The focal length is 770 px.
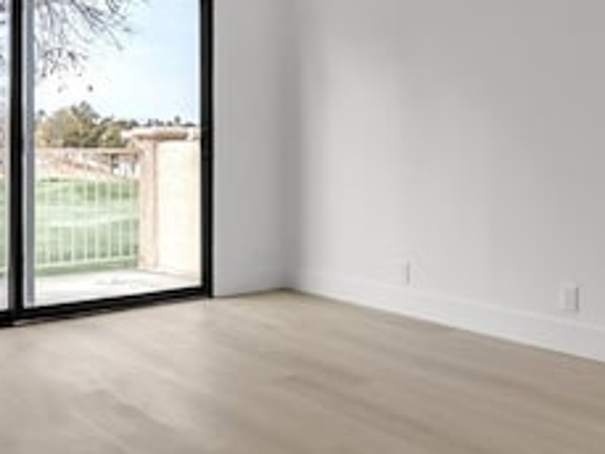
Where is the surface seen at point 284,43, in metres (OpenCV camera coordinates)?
(-0.13, -1.22, 4.99)

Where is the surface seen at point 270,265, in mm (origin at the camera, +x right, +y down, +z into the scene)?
(-213, 231, 5085)

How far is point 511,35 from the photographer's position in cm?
368

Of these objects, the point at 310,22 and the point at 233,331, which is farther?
the point at 310,22

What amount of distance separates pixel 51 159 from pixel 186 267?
1.18 m

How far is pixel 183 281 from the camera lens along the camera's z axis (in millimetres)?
5149

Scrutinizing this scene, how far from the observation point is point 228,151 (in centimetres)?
480

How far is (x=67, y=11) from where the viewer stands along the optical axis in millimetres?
4438

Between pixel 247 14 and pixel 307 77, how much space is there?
0.56 m

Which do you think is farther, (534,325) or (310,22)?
(310,22)

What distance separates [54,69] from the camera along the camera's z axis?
4.29 m

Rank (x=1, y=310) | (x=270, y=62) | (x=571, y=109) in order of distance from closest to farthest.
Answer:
(x=571, y=109) → (x=1, y=310) → (x=270, y=62)

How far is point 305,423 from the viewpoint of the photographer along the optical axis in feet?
8.74

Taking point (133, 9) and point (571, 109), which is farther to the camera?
point (133, 9)

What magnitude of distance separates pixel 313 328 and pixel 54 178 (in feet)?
6.44

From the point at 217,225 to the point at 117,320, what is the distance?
93cm

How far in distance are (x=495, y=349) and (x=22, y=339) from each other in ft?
7.37

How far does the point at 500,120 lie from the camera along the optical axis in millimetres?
3750

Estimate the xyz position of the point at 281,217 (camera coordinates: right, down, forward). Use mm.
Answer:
(-145, -78, 5104)

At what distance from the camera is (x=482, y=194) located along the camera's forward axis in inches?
152

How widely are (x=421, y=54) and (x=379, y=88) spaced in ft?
1.19

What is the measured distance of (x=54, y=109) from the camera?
14.3 ft

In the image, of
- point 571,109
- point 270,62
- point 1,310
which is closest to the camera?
point 571,109
